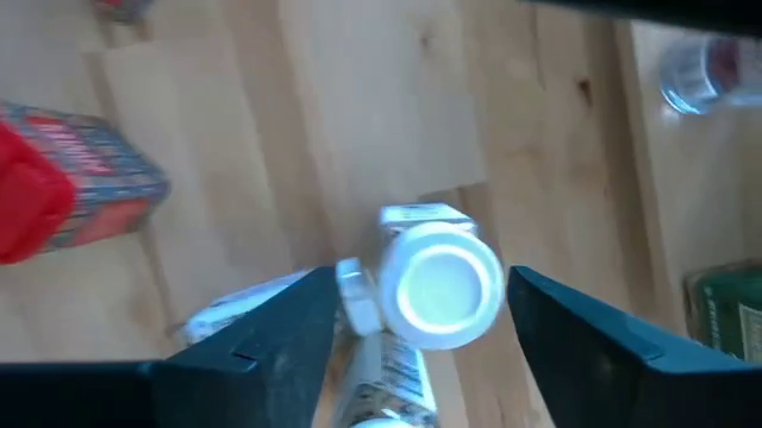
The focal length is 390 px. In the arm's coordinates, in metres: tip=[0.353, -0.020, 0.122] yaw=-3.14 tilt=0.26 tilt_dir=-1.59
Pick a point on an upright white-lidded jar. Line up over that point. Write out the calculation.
Upright white-lidded jar: pixel (443, 283)
Where the gripper would land: (417, 264)
Offset right in the image ≈ 0.010 m
Offset up in the image ≈ -0.007 m
Image right, in the arm's axes = (cos(yaw), sin(yaw)) = (cos(-3.14), sin(-3.14)) = (-1.000, -0.002)
Image up, in the arm's axes = (-sin(yaw), cos(yaw)) = (0.002, -1.000)
Move = offset right × image right + offset up × image up = 0.010 × (-1.000, -0.002) + (-0.007) × (0.002, -1.000) = (-0.010, 0.007) m
Goal = tip + move = (0.353, -0.020) + (-0.010, 0.007) = (0.343, -0.013) m
Distance to move = √((-0.010)² + 0.007²) = 0.012 m
Lined up to begin with (within 0.02 m)? 0.012 < 0.02, so yes
